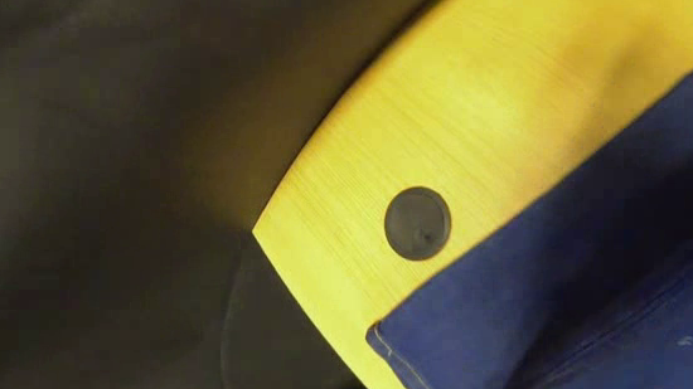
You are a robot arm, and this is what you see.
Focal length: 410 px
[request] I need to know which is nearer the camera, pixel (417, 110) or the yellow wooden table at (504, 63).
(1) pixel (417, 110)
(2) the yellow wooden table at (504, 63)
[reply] 2
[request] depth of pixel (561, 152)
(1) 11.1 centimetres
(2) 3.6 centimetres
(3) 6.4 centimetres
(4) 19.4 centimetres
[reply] 4
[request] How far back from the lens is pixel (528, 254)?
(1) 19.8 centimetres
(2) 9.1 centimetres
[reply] 1
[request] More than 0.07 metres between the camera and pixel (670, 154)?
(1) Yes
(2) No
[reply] 1
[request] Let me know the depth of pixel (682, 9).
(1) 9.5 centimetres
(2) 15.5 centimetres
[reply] 2
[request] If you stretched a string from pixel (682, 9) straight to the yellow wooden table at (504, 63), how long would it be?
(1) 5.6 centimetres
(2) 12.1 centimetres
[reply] 2
